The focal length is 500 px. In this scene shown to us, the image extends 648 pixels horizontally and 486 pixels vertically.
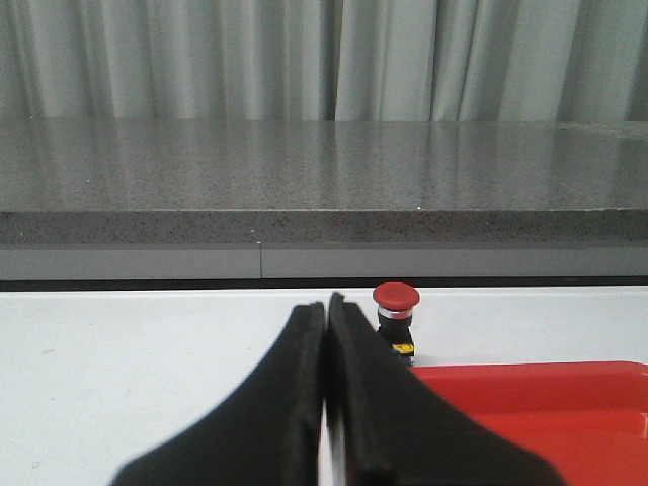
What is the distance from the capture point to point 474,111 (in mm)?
1080

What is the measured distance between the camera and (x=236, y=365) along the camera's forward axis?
44.4 cm

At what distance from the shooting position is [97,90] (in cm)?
108.1

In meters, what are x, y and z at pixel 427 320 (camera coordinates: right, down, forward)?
(0.107, 0.104, 0.518)

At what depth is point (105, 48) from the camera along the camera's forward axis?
1.022 meters

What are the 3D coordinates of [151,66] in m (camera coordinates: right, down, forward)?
(-0.365, -0.324, 1.051)

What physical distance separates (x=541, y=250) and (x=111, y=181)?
53.5cm

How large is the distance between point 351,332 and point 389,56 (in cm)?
98.4

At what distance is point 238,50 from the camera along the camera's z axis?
102.1 cm

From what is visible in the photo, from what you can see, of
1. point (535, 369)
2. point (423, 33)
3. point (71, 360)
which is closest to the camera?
point (535, 369)

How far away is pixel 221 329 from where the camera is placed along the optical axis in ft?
1.637

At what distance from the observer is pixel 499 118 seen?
108.2 centimetres

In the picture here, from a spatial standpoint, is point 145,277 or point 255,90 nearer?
point 145,277

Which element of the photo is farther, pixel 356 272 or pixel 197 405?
pixel 356 272

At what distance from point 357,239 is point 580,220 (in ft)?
0.815

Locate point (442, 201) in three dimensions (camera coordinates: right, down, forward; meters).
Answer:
(0.137, -0.021, 0.577)

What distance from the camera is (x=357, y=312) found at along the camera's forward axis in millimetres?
114

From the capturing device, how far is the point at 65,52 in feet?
3.380

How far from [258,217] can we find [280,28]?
622 mm

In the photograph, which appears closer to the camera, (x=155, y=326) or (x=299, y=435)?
(x=299, y=435)

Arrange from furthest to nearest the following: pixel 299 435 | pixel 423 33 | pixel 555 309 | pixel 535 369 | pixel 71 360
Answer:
pixel 423 33, pixel 555 309, pixel 71 360, pixel 535 369, pixel 299 435

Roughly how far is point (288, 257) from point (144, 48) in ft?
2.267

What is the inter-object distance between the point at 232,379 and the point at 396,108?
78.9cm
